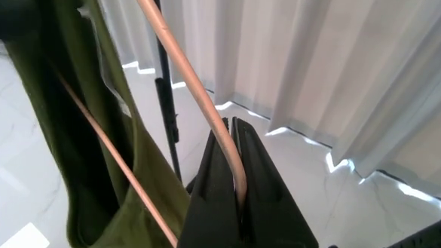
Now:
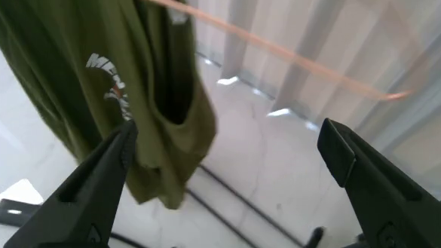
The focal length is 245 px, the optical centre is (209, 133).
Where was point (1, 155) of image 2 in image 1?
[5, 206]
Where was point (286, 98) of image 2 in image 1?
[281, 117]
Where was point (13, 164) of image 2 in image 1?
[17, 214]
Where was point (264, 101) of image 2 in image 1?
[261, 122]
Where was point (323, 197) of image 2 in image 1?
[330, 214]
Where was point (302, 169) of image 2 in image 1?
[306, 187]
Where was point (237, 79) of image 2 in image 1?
[231, 103]
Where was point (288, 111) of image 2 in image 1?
[285, 129]
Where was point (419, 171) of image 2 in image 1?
[423, 176]
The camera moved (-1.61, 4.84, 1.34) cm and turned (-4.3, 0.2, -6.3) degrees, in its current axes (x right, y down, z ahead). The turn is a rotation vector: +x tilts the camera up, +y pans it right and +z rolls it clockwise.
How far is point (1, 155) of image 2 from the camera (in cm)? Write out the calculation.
In image 1: (5, 206)
Lens distortion: small
Without the rotation = (5, 206) rotated by (4.3, -0.2, 6.3) degrees = (1, 164)
Disparity in y = 164 − 155 = 9 px, too small to triangulate
Estimated depth ≈ 122.1 cm
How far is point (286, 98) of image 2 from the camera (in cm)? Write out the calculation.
In image 1: (281, 117)
Lens distortion: small
Without the rotation = (281, 117) rotated by (4.3, -0.2, 6.3) degrees = (283, 107)
Disparity in y = 107 − 98 = 9 px, too small to triangulate
Estimated depth ≈ 144.8 cm
